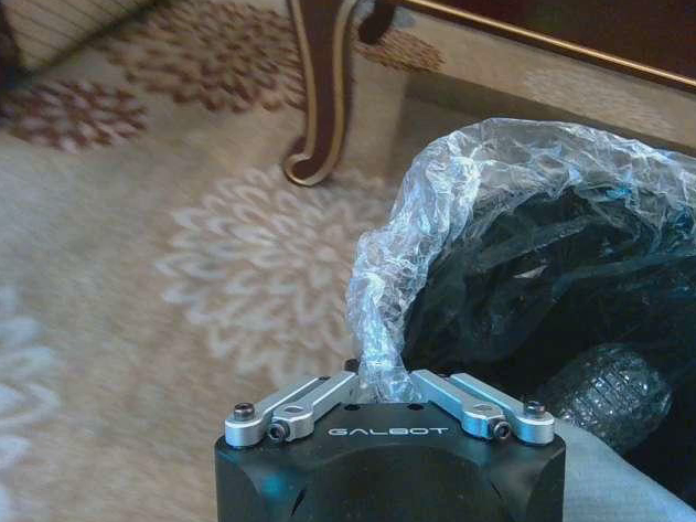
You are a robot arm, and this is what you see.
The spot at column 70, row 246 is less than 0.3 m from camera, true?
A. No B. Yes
A
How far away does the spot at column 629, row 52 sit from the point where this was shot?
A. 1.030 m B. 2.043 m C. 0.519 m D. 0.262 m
C
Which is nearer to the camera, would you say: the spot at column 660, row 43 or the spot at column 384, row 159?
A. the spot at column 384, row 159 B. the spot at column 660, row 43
B
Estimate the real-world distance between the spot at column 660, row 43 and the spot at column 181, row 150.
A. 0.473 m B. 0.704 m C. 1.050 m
B
